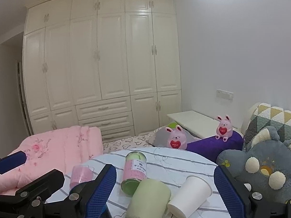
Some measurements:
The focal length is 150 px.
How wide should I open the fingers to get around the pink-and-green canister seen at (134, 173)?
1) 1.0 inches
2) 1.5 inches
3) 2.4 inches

3

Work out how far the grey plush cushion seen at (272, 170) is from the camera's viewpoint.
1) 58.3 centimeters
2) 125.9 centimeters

1

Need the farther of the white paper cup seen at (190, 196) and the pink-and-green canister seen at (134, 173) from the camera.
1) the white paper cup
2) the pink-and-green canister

2

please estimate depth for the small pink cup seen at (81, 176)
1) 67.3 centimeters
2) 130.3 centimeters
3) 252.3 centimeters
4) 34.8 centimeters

4

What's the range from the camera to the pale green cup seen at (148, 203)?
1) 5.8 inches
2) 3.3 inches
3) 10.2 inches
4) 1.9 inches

3

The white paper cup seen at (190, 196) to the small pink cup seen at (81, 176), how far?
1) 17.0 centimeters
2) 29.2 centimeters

2

